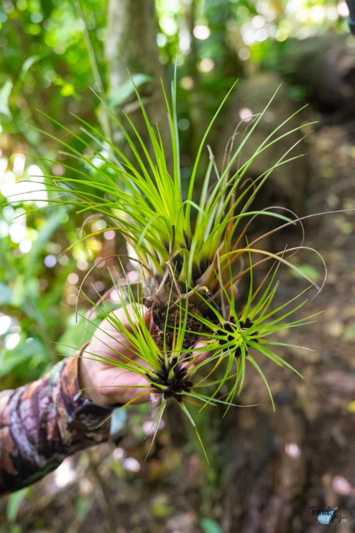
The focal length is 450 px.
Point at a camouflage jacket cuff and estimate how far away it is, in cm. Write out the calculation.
Pixel: (79, 401)
Edges: (63, 364), (102, 439)
Size in pixels = √((102 - 63)² + (439 - 364)²) = 85 px
True size ≈ 10.5 cm
Distance from the camera = focal length · true size / size in pixels = 450 · 10.5 / 85 = 55.6 cm
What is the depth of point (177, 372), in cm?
41.3
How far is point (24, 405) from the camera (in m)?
0.574
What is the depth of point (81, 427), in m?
0.561
